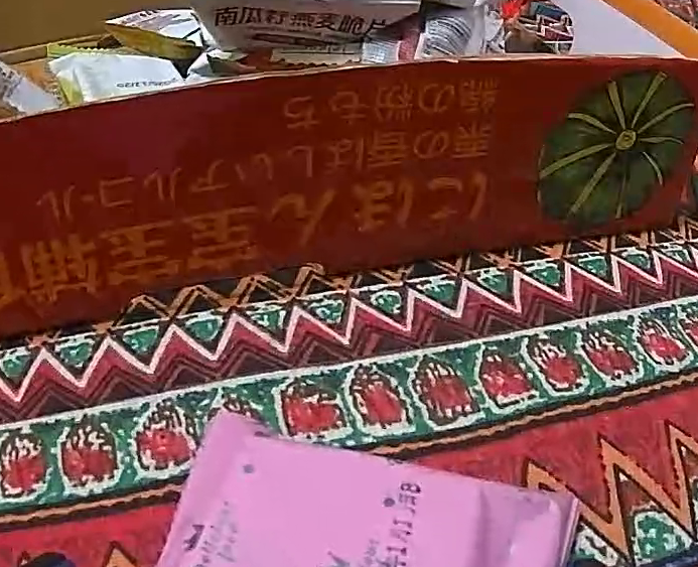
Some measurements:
Prompt: Distance between pixel 675,190 and pixel 200,284 please
(in meters)
Response: 0.163 meters

Prompt: Does pixel 341,514 fall at a range of less than 0.2 meters from the camera? True or false?
Response: true

Prompt: Checking: how far is pixel 200,284 from my camera right now (meters)?
Response: 0.223 meters

Prompt: Please report the distance between the lens and pixel 6,392. (in meters)
Response: 0.187 meters

Prompt: Give me the depth of pixel 486,330. (in meters)
Response: 0.212 meters

Prompt: i need the depth for pixel 277,259
(in meters)
Response: 0.213 meters

Prompt: What distance is pixel 337,75 from the camera at (meters)?
Response: 0.178 meters

